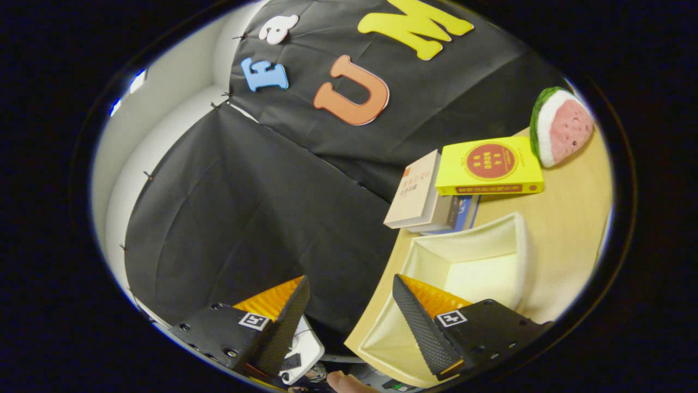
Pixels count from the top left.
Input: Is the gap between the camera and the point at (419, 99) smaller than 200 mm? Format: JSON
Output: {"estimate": false}
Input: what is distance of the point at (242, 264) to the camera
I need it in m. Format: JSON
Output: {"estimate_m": 0.721}
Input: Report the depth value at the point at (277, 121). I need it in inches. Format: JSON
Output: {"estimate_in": 33.4}
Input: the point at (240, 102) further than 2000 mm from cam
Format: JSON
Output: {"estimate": false}
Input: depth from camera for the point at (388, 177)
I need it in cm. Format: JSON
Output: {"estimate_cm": 89.9}
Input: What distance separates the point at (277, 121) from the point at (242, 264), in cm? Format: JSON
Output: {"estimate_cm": 92.0}
